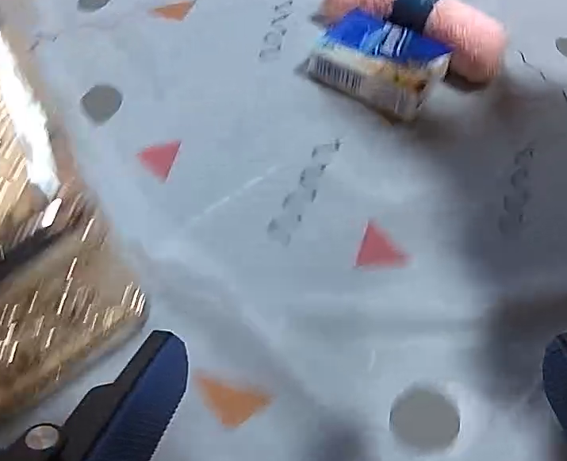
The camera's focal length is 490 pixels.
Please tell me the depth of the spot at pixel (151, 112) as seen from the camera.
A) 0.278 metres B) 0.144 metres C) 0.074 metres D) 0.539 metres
A
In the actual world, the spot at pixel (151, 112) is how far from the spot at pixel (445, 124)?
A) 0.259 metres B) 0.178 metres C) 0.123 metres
B
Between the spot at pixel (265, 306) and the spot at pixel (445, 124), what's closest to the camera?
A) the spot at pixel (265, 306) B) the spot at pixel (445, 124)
A
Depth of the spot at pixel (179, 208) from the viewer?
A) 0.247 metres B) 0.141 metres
A
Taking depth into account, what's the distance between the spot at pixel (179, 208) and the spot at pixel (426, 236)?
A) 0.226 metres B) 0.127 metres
B
